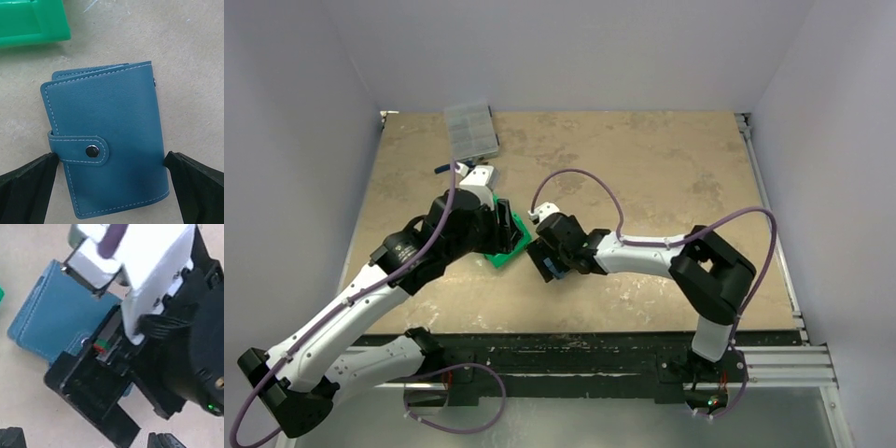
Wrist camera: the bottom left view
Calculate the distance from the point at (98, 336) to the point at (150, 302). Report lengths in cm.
3.7 cm
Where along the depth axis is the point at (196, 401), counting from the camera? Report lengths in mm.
253 mm
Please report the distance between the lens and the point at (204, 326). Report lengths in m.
0.173 m
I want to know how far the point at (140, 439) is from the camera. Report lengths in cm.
39.2 cm
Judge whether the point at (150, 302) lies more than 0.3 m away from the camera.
nope
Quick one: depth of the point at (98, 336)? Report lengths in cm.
24.9 cm
